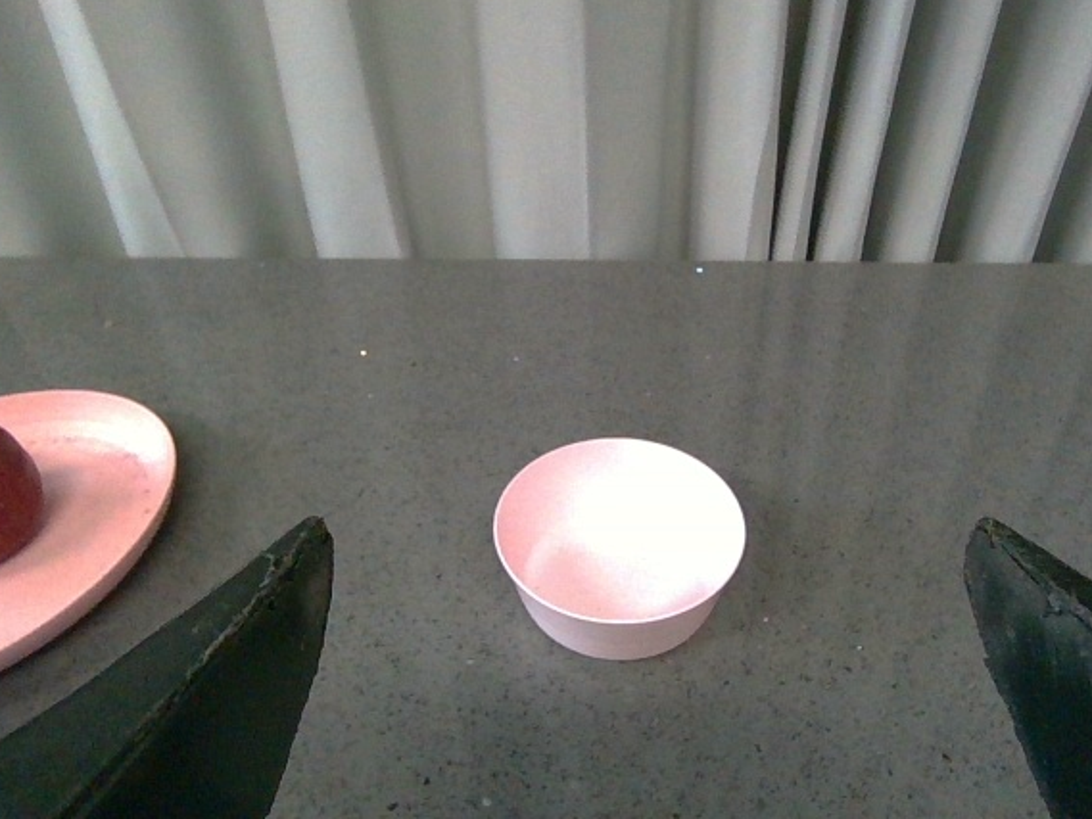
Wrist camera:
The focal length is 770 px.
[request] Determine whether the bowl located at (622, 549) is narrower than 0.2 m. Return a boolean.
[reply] true
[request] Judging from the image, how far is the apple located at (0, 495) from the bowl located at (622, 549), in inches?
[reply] 12.6 in
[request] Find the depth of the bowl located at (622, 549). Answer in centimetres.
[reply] 41.4 cm
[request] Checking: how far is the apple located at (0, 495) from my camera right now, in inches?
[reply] 15.2 in
